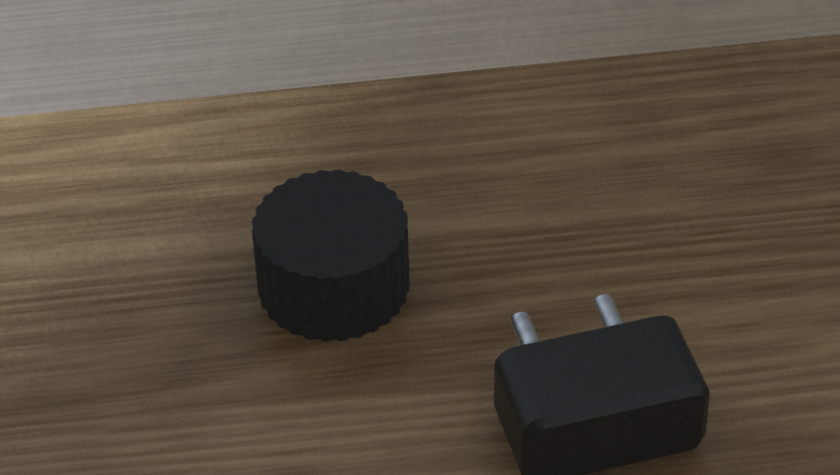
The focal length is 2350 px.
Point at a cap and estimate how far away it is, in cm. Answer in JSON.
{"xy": [331, 254], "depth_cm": 51.4}
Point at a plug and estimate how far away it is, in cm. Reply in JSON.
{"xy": [599, 395], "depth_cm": 48.2}
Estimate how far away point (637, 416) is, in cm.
48.3
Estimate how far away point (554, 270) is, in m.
0.54
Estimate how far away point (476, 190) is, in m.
0.56
